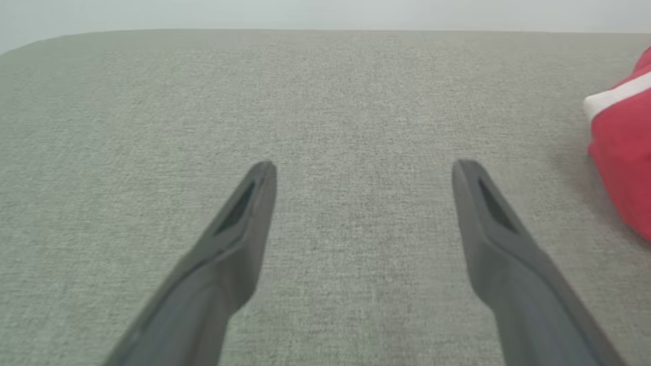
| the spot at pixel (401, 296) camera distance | 18.0 centimetres |
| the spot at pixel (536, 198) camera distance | 21.3 centimetres |
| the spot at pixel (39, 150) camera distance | 26.5 centimetres |
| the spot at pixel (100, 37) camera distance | 41.8 centimetres |
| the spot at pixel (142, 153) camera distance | 25.5 centimetres |
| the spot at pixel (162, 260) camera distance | 20.0 centimetres |
